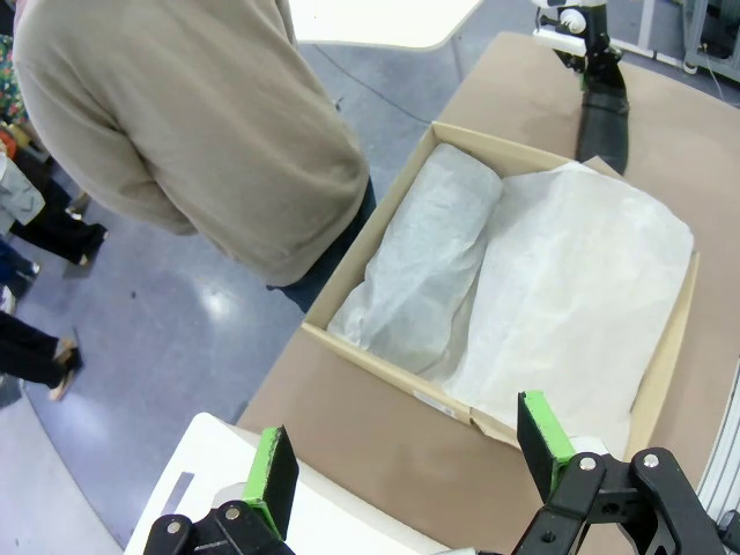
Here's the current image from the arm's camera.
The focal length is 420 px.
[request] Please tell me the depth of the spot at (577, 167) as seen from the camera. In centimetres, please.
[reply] 46.6 centimetres
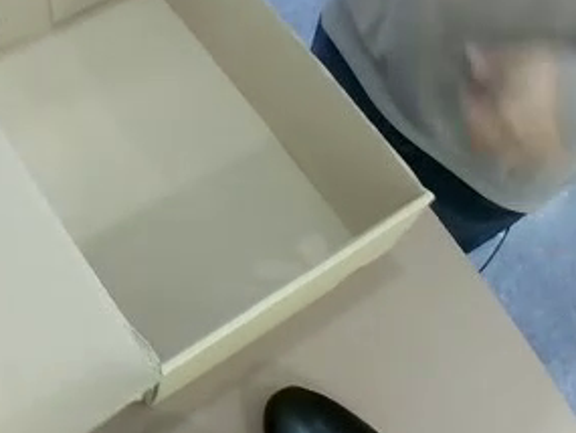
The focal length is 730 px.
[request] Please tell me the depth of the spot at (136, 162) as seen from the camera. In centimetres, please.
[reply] 56.8 centimetres
